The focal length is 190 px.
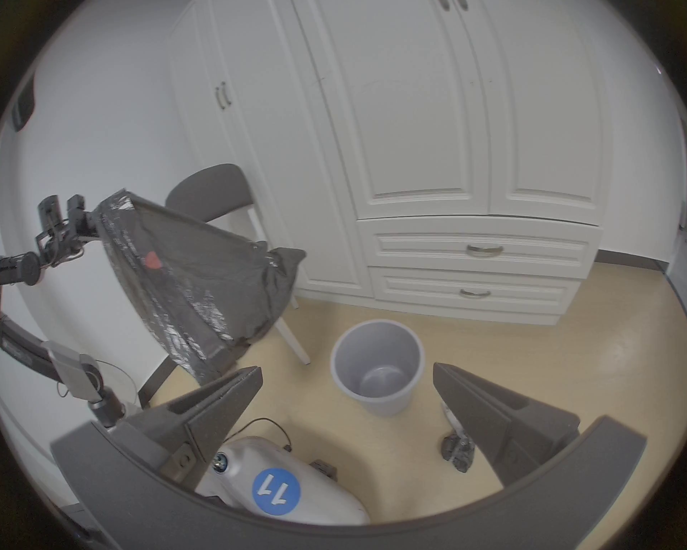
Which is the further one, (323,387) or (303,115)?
(323,387)

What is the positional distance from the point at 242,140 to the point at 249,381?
2.712ft

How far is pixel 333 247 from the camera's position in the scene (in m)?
0.727

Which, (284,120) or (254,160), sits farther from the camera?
(254,160)

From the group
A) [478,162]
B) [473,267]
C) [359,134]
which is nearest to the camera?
[478,162]

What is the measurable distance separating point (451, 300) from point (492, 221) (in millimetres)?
337

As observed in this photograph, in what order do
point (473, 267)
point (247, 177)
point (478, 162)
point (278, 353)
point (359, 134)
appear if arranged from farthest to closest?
1. point (278, 353)
2. point (247, 177)
3. point (473, 267)
4. point (359, 134)
5. point (478, 162)

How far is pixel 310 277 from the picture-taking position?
919 millimetres

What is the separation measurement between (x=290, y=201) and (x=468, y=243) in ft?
2.065

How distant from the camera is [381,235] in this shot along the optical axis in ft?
1.972

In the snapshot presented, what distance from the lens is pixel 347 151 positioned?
18.73 inches

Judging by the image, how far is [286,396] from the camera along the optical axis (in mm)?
613

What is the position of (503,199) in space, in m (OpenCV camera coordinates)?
(0.420, -0.197, 0.374)

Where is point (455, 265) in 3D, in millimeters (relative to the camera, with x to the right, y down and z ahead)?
(360, -30, 543)

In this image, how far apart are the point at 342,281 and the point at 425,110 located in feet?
2.247

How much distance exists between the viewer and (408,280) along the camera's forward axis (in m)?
0.674

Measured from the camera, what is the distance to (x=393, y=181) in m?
0.483

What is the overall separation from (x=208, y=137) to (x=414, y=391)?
4.318 feet

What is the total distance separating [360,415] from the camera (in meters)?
0.506

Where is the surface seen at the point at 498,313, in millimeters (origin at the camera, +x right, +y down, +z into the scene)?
(600, 149, 581)

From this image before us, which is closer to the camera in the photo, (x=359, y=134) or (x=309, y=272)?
(x=359, y=134)

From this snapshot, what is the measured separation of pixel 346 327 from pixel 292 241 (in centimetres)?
45.4

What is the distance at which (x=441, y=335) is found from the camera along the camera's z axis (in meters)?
0.658
